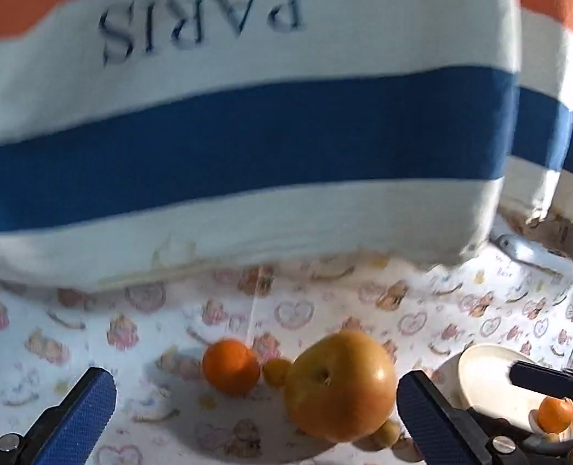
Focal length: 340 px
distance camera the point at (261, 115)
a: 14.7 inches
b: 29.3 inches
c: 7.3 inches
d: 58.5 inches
c: 7.3 inches

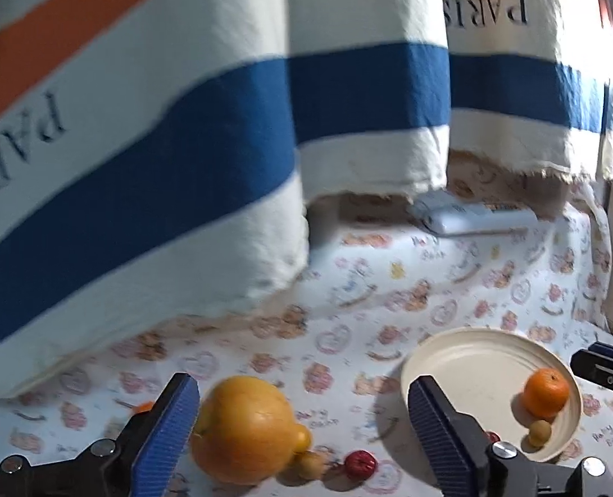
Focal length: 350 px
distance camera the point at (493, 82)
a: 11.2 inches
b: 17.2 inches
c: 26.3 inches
a: 11.2 inches

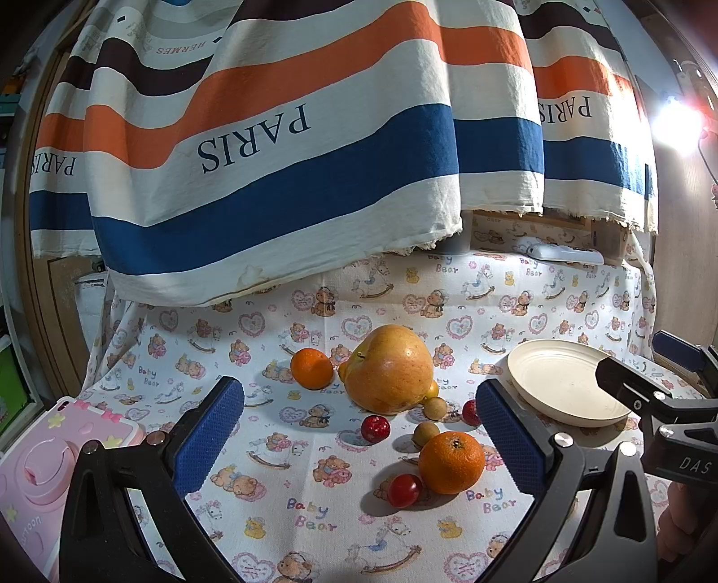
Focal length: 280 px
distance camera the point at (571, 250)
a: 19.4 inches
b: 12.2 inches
b: 12.2 inches

